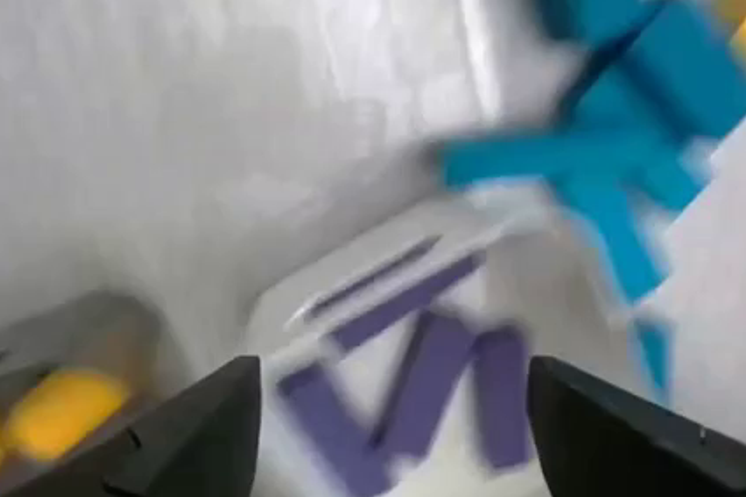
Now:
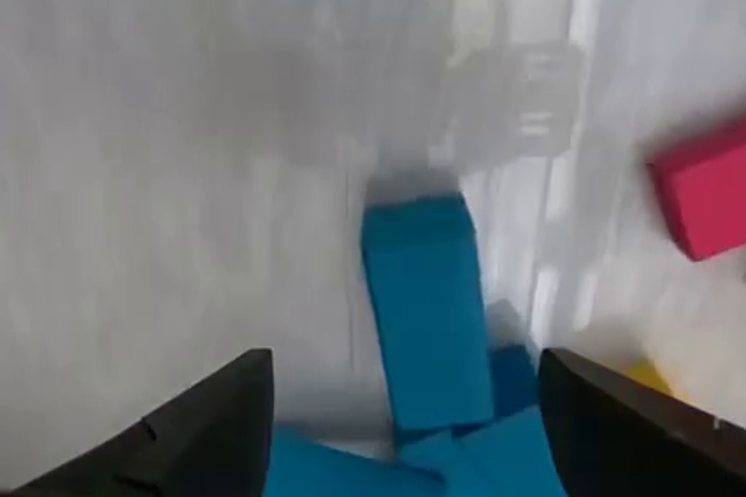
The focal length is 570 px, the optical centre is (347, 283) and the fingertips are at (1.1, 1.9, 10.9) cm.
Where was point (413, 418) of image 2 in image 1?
[603, 23]
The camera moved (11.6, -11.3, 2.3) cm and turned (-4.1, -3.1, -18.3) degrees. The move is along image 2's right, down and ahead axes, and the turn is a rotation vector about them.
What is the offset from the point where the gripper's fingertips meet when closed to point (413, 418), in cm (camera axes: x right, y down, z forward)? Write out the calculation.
In image 1: (603, 23)
Lens distortion: small
With the camera's turn undone = (603, 23) rotated by (4.1, 3.1, 18.3) degrees = (730, 70)
Parallax in y = 70 - 418 = -348 px
Pixels from centre = 70 - 283 = -213 px
Depth = (focal length * move down - pixels from centre * move ahead) / parallax = (570 * (-11.3) - (-213) * 2.3) / (-348) = (-6441 - (-489.9)) / (-348) = -5951.1 / (-348) = 17.1 cm
Right of the camera = (x - centre x) * depth / focal length = (413 - 347) * 17.1 / 570 = 2.0 cm
Down from the camera = (y - centre y) * depth / focal length = (418 - 283) * 17.1 / 570 = 4.0 cm
From the fingertips = (right, down, depth) - fingertips = (2.0, 4.0, 17.1) - (1.1, 1.9, 10.9) = (0.9, 2.1, 6.2) cm
Between the fingers? no
